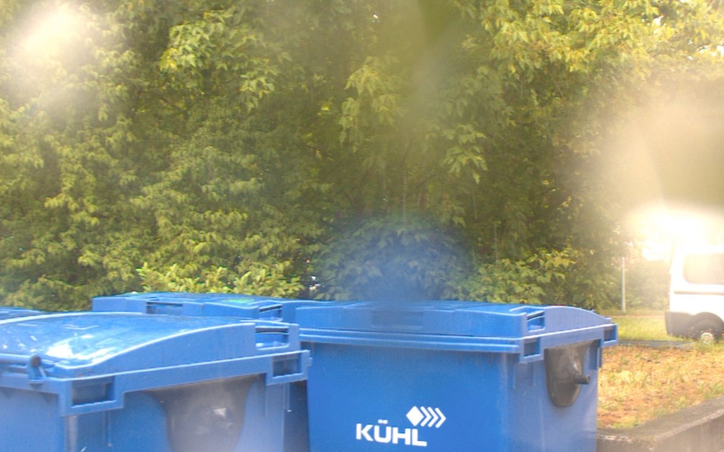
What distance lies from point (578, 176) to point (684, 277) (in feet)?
32.4

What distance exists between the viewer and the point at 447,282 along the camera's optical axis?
8788mm

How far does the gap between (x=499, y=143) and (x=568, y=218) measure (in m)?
1.67

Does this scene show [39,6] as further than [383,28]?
No

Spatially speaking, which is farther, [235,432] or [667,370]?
[667,370]

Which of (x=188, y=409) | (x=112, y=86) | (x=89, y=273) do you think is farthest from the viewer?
(x=89, y=273)

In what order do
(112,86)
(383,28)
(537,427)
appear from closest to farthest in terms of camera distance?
(537,427)
(112,86)
(383,28)

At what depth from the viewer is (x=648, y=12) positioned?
750cm

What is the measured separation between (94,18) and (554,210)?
15.7 ft

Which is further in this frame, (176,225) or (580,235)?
(580,235)

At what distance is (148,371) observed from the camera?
9.37 feet

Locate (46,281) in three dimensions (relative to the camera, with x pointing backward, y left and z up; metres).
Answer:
(-8.67, 2.71, -0.45)

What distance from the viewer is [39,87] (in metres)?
8.45

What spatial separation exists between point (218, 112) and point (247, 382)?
6015 mm

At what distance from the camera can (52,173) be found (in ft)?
29.8

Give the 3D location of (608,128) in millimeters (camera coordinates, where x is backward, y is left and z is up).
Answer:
(-9601, -2333, 875)

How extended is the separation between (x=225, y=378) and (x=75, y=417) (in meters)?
0.51

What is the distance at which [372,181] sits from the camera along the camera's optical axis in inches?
375

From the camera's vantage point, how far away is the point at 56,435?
9.05 feet

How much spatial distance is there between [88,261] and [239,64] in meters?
2.98

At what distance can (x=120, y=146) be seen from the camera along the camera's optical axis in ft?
27.5

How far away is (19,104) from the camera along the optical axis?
8953 millimetres

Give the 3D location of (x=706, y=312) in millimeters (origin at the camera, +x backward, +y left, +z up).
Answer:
(-18634, -6385, -1525)
